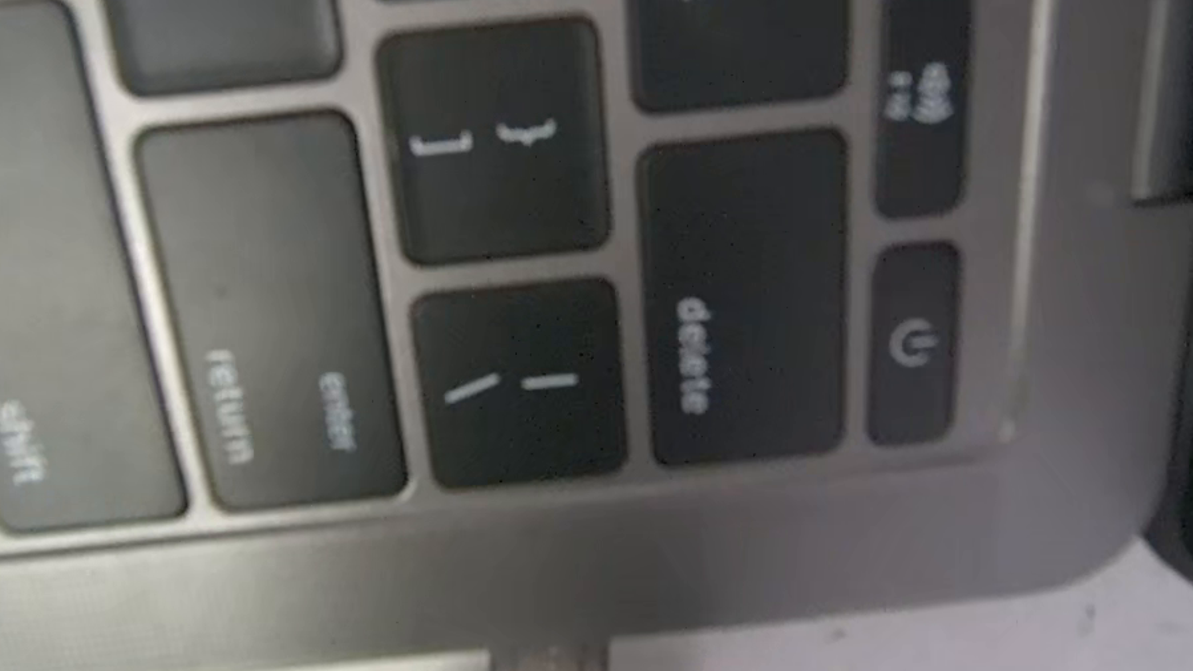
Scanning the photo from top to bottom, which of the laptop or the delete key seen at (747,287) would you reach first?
the delete key
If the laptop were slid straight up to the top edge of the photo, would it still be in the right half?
no
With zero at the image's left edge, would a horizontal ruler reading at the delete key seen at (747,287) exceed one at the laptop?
yes
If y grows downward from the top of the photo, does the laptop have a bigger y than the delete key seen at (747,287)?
yes
